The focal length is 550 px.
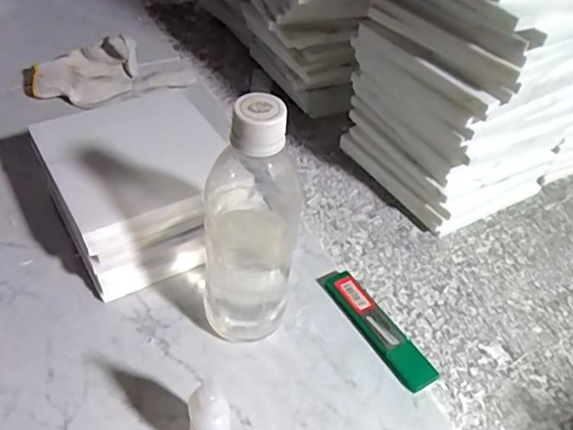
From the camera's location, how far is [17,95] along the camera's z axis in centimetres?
63.6

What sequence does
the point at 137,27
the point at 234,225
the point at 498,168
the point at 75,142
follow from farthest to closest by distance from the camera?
the point at 137,27 → the point at 498,168 → the point at 75,142 → the point at 234,225

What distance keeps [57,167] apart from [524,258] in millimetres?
442

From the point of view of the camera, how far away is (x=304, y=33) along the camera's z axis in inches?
23.77

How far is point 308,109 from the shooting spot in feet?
2.196

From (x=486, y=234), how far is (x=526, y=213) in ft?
0.204

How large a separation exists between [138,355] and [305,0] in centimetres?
37.0

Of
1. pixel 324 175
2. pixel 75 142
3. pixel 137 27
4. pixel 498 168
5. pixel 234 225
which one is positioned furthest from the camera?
pixel 137 27

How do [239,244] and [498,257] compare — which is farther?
[498,257]

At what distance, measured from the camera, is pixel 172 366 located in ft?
1.345

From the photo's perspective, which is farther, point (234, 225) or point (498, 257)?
point (498, 257)

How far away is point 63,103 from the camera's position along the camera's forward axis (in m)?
0.628

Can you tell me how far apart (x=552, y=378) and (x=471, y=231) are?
6.38 inches

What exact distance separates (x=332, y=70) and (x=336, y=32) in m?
0.043

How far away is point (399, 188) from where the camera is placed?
1.865ft

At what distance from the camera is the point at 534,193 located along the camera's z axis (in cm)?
61.4

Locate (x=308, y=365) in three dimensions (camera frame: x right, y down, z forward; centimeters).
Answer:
(1.7, 11.7, 42.4)

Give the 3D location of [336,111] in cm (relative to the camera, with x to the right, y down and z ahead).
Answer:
(6.1, -12.8, 68.1)

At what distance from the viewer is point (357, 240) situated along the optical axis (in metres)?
0.539

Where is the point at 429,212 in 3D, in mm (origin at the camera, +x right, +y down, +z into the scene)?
(140, -2, 547)

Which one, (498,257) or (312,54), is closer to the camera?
(498,257)

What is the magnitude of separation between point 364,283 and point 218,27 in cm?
49.5

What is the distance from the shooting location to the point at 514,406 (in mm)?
433
